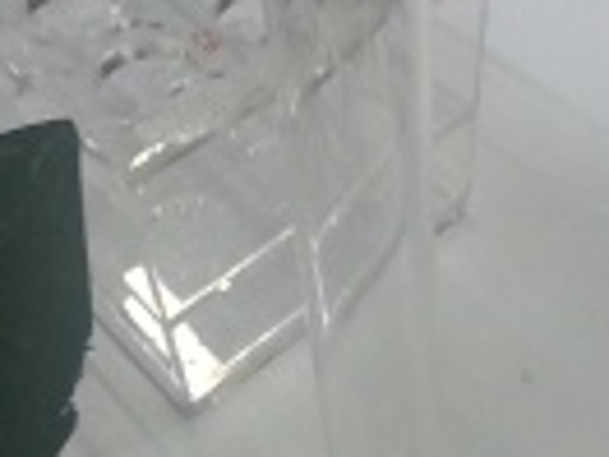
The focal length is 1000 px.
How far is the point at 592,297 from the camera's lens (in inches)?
8.43

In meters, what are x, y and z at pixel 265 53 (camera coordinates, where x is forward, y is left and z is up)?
(0.164, 0.006, 0.029)

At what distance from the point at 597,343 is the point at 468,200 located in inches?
1.80

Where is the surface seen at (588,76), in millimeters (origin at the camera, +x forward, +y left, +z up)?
(257, -73, 39)

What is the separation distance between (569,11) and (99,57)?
0.154 meters

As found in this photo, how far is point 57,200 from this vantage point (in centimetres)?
9.5

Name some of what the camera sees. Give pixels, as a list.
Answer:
- tube (389,339)

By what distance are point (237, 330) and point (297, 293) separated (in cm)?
1.5

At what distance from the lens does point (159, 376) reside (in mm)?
207

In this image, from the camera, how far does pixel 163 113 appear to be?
15.5cm

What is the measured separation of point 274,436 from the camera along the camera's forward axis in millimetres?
198

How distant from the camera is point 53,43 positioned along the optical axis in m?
0.171

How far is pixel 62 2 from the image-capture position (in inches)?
7.03

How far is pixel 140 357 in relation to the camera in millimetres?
210
